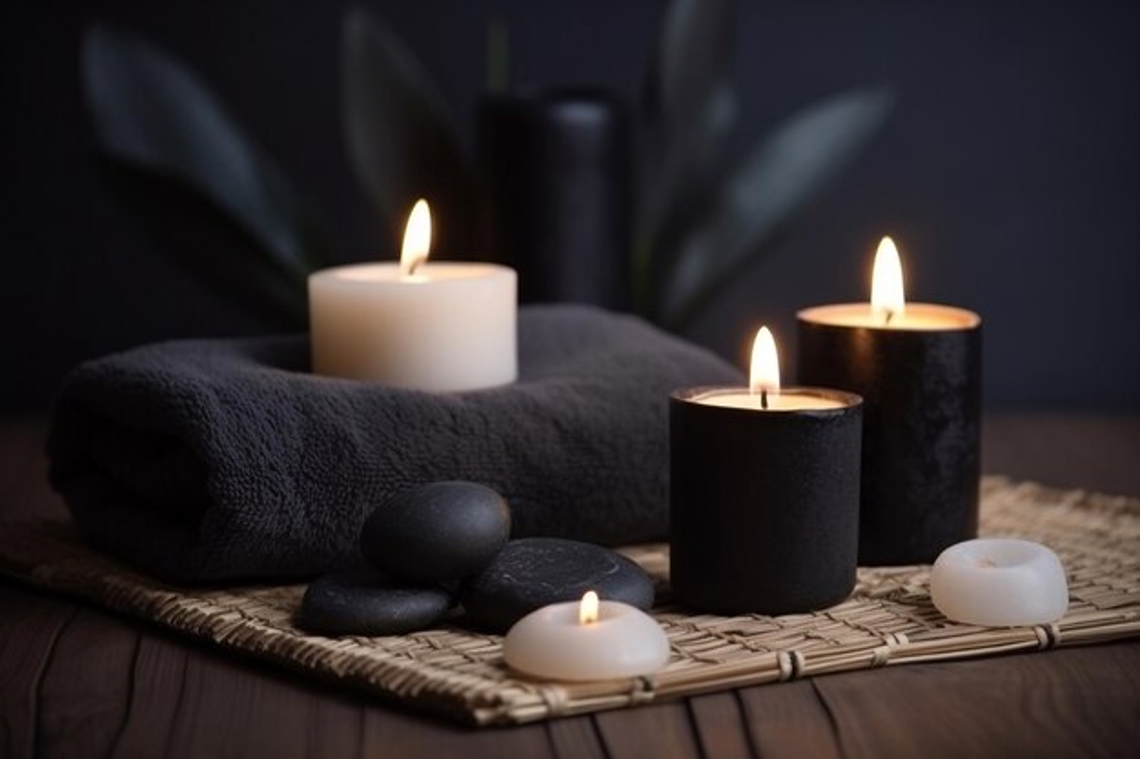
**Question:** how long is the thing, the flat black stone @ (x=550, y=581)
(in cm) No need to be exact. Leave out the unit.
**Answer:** 6

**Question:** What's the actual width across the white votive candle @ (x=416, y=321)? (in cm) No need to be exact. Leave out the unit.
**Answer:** 8

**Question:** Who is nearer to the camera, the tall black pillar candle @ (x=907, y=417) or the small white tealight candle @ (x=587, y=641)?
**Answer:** small white tealight candle

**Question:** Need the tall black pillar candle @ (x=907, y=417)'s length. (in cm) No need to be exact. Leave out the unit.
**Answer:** 10

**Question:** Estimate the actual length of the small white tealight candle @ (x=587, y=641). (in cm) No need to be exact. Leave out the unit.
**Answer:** 5

